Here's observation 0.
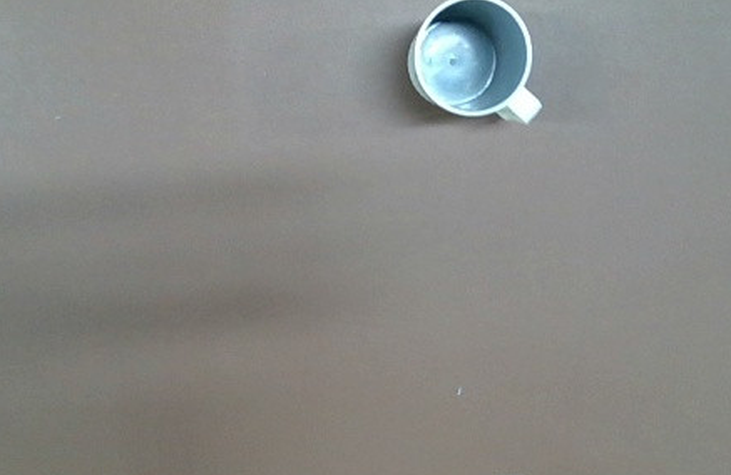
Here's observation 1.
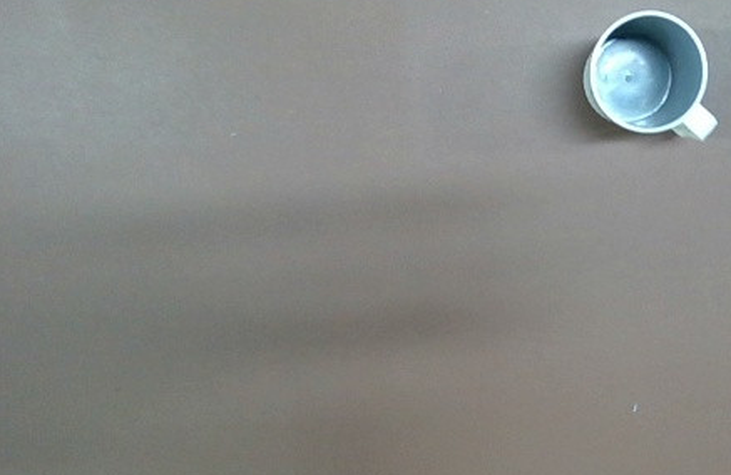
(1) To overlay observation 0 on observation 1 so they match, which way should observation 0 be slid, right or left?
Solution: right
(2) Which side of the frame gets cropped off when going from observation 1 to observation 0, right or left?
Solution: left
